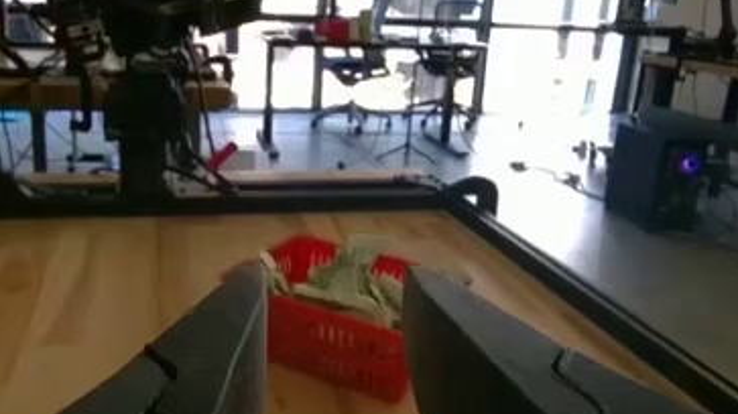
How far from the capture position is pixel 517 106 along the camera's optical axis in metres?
5.056

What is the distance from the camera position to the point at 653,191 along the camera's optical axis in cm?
341.8

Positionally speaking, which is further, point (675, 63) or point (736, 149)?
point (675, 63)

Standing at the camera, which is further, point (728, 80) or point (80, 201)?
point (728, 80)

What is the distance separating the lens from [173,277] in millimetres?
578

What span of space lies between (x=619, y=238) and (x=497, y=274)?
295.1 cm

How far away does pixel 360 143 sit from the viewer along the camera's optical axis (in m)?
4.374

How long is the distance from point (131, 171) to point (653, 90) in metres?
3.694

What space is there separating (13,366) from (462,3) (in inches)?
186.26

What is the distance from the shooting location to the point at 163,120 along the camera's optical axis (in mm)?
700

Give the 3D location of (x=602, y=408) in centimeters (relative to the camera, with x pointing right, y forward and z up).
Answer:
(2.1, 6.4, -1.9)

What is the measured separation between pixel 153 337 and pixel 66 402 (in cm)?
9.3

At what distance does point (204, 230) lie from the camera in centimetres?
70.0

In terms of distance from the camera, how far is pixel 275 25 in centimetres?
446.9

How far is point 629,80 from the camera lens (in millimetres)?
4774

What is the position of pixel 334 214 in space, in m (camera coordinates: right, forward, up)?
(-0.043, 0.787, -0.008)

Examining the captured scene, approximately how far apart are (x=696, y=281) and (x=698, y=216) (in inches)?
28.94

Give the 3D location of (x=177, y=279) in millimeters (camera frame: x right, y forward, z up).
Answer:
(-172, 579, -64)

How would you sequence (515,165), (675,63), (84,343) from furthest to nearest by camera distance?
(515,165), (675,63), (84,343)

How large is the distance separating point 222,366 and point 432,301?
0.105 ft

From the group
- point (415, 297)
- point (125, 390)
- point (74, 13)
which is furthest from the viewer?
point (74, 13)

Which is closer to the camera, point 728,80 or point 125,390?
point 125,390

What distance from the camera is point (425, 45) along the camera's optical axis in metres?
4.522
